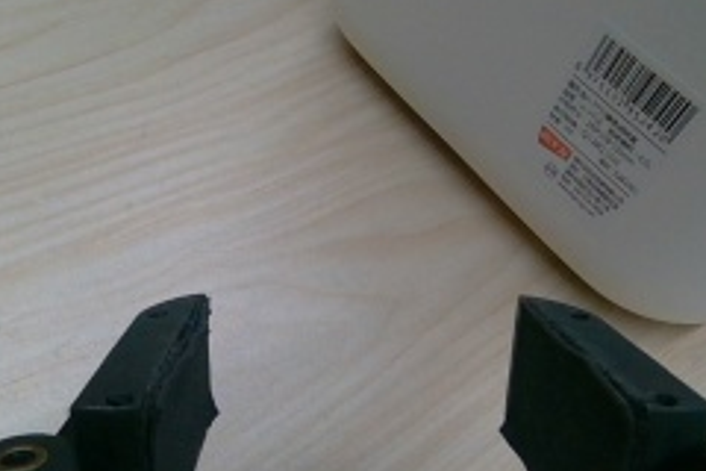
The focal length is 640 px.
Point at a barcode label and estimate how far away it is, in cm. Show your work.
Position in the image: (654, 98)
Opposite edges: (596, 50), (686, 126)
Size in the image = sqrt((686 - 596)^2 + (126 - 50)^2) = 118 px
True size ≈ 2.4 cm
Distance = focal length * true size / size in the image = 640 * 2.4 / 118 = 13.0 cm
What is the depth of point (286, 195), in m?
0.180
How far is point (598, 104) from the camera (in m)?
0.136
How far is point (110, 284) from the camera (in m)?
0.158
